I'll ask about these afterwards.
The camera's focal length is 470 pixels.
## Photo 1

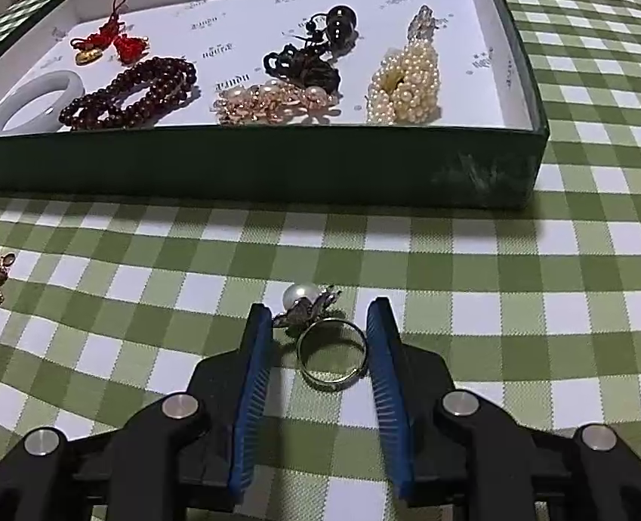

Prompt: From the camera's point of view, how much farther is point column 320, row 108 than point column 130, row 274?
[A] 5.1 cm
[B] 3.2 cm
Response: [B] 3.2 cm

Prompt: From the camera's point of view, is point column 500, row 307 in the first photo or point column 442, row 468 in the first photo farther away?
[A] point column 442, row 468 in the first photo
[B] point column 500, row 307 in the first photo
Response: [B] point column 500, row 307 in the first photo

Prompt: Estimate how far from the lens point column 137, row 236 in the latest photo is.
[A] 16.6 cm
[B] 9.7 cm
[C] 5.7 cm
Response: [A] 16.6 cm

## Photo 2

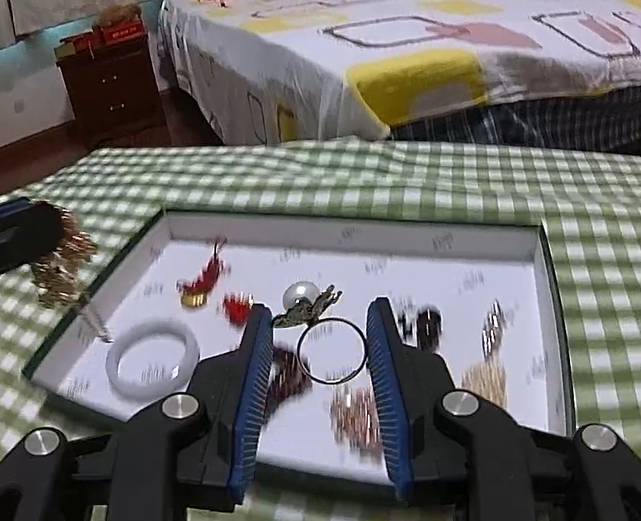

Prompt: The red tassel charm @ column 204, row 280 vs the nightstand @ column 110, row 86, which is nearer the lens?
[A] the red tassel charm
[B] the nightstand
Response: [A] the red tassel charm

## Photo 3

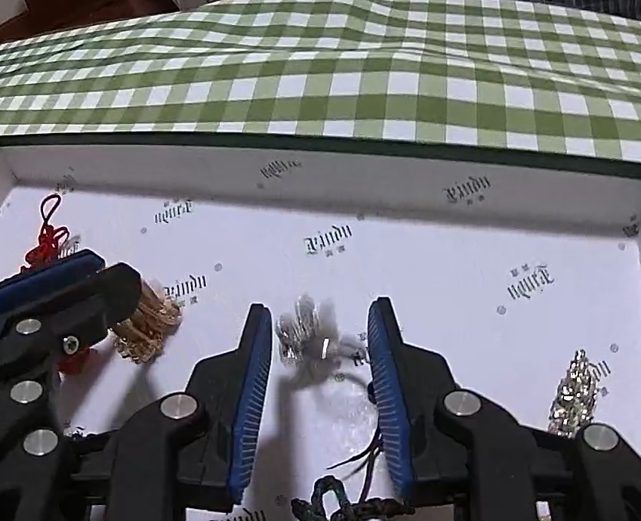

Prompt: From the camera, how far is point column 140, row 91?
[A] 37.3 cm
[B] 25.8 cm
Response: [B] 25.8 cm

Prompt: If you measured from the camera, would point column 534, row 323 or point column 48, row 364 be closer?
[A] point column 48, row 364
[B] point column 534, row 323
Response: [A] point column 48, row 364

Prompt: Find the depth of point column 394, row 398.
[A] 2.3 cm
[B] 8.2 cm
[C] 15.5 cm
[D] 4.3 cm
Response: [B] 8.2 cm

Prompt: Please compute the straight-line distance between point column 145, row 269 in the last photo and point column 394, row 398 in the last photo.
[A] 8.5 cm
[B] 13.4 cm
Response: [B] 13.4 cm

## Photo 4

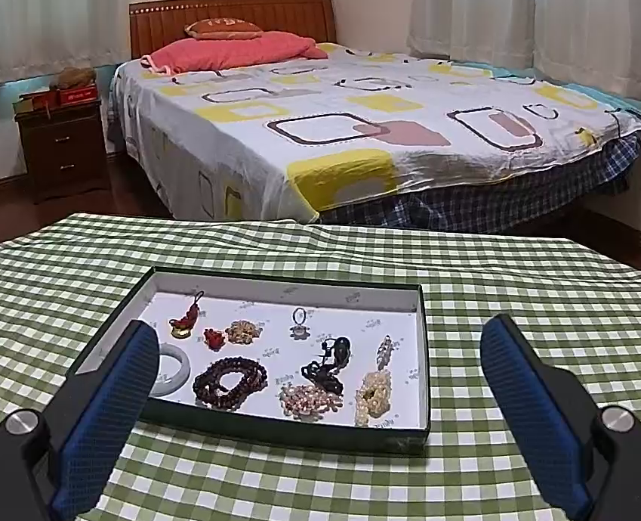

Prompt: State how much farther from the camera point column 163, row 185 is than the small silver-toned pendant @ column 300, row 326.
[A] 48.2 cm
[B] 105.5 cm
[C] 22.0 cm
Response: [B] 105.5 cm

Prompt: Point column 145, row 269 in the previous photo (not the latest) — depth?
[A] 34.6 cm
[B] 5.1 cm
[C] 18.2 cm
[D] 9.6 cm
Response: [C] 18.2 cm

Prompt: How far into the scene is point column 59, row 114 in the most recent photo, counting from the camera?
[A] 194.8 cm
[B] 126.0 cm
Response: [A] 194.8 cm

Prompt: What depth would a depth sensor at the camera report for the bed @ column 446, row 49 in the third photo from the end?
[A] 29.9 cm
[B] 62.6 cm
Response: [B] 62.6 cm

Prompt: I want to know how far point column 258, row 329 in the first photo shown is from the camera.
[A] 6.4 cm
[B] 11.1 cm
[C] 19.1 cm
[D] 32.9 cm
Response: [B] 11.1 cm

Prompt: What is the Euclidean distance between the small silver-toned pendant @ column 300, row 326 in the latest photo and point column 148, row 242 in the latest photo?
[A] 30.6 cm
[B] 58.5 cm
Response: [A] 30.6 cm

